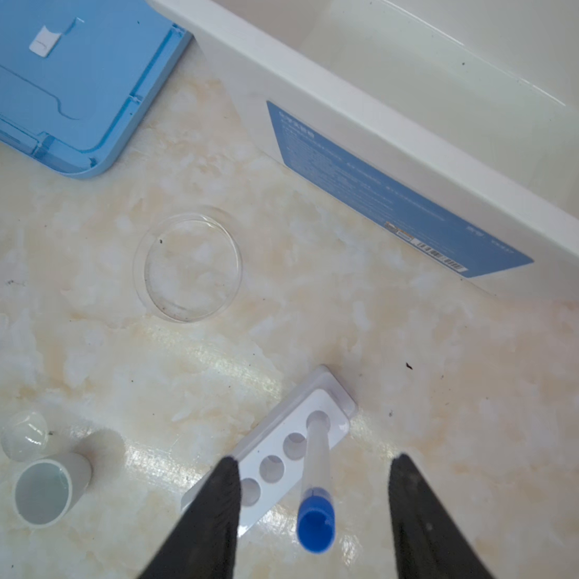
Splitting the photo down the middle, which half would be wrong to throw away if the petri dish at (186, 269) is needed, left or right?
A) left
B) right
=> A
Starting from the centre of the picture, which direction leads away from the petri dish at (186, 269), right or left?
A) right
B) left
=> A
